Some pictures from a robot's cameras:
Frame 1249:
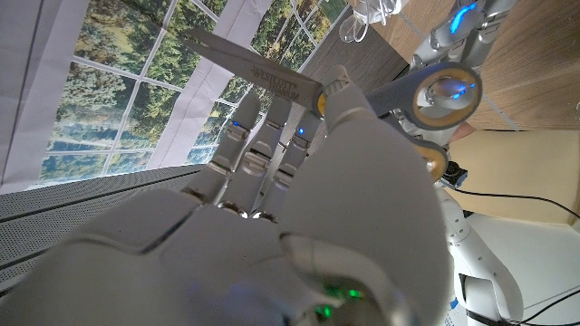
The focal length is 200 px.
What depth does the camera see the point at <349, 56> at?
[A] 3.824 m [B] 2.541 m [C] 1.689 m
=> [C]
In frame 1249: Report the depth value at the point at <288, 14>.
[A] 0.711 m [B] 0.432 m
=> [A]
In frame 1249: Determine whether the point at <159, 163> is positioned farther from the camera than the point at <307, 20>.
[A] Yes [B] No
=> [B]
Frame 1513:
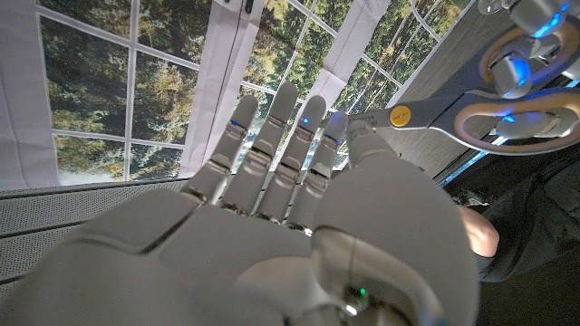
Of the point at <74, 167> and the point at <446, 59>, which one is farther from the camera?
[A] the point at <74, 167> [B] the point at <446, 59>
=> [B]
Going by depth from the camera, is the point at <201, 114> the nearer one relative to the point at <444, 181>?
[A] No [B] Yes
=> [B]
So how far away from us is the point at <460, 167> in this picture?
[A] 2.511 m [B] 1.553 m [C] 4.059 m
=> [B]
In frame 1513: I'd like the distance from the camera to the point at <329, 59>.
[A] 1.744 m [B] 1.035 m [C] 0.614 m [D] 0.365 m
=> [C]
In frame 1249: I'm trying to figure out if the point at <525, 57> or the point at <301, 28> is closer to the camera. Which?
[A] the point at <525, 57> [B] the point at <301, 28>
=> [A]
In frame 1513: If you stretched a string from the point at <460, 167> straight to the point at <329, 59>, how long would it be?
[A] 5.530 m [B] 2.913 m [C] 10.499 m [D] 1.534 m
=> [D]
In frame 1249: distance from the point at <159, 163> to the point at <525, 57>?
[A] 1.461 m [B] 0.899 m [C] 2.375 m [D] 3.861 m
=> [B]
